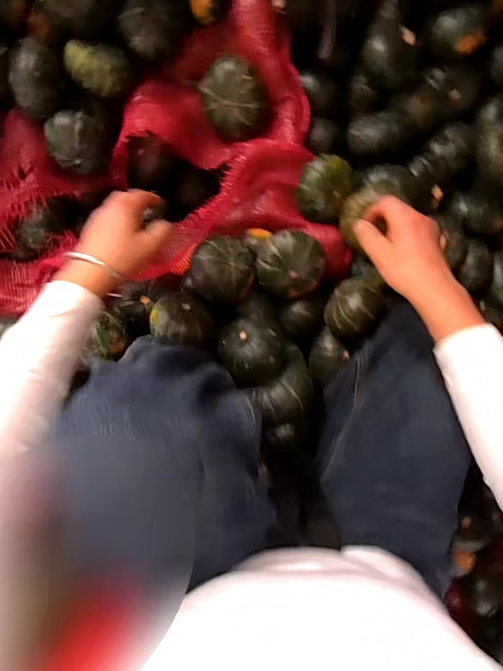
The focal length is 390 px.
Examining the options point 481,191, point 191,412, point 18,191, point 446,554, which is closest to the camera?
point 191,412

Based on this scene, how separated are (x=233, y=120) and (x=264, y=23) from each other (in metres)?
0.130

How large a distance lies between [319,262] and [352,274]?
78 mm

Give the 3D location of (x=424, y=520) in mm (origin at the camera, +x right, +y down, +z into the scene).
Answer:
(203, 217, 456)

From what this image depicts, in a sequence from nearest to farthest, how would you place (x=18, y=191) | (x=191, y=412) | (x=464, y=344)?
(x=191, y=412)
(x=464, y=344)
(x=18, y=191)

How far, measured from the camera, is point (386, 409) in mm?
508

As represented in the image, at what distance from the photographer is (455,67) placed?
0.623m

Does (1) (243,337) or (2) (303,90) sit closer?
(1) (243,337)

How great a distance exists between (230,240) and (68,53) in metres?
0.331

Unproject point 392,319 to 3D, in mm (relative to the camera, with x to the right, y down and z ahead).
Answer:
(198, -22, 548)

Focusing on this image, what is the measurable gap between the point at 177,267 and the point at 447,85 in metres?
0.520

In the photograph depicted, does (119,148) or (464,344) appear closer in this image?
(464,344)

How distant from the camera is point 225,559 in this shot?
329 mm

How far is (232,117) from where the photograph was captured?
0.583m

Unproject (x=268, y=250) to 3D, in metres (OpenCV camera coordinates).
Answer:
(0.023, -0.119, 0.544)

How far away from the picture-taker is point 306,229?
1.953 ft

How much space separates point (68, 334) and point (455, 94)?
695 millimetres

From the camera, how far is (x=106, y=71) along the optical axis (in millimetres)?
532

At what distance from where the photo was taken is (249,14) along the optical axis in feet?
1.769

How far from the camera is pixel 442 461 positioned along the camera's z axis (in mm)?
470

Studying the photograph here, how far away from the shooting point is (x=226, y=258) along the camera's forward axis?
54.1 cm

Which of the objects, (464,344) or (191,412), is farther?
(464,344)

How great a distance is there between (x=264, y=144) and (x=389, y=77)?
22.6cm
